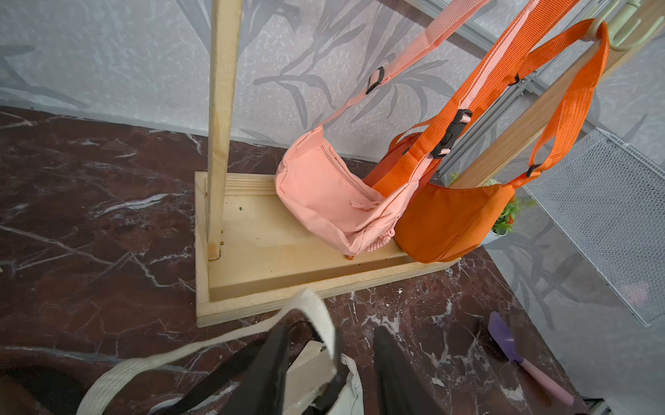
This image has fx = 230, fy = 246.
Q1. How far is the webbing strap at (x=539, y=16) displaced sideways from the gripper fingers (millimeters)?
A1. 249 right

Q2. If the end effector travels 130 mm straight along where it's pointed, does it stop short of the webbing strap at (x=539, y=16)?
A2. Yes

